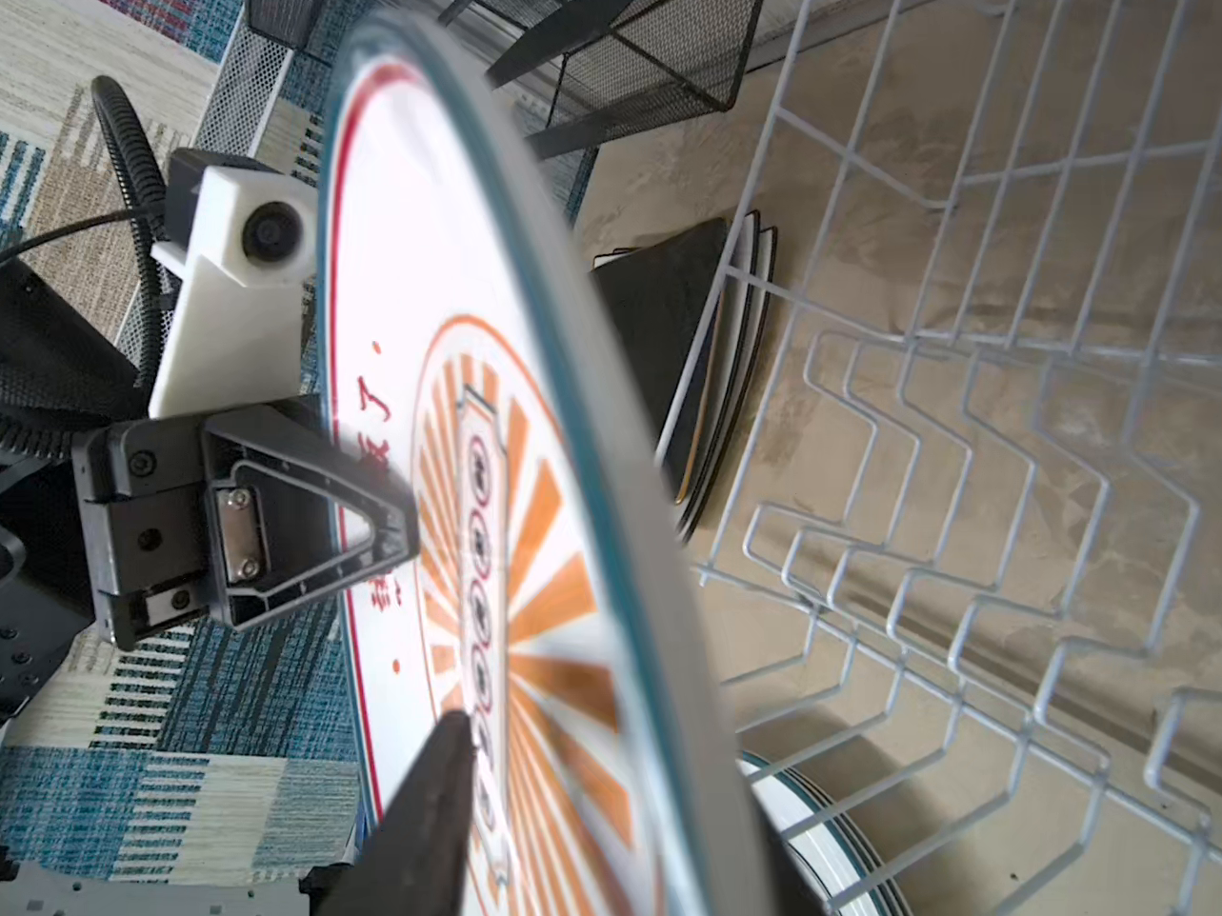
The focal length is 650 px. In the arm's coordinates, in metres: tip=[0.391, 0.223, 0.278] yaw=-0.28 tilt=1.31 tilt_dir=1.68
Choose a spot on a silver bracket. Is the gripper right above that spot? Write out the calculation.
Silver bracket: at (241, 531)
Spot straight below the gripper: (1200, 826)
Offset right in the picture ~ -0.128 m
Offset up in the picture ~ 0.071 m
Picture right, in the arm's axes = (cos(yaw), sin(yaw)) = (cos(-0.28), sin(-0.28)) = (0.961, -0.276)
Picture up, in the arm's axes = (-sin(yaw), cos(yaw)) = (0.276, 0.961)
Move = offset right * picture right + offset up * picture up = -0.128 * (0.961, -0.276) + 0.071 * (0.276, 0.961) = (-0.103, 0.104) m
Goal = tip + move = (0.391, 0.223) + (-0.103, 0.104) = (0.288, 0.327) m
Length of the move = sqrt((-0.103)**2 + 0.104**2) = 0.146 m
Lined up (within 0.02 m)? 0.146 >= 0.02, so no
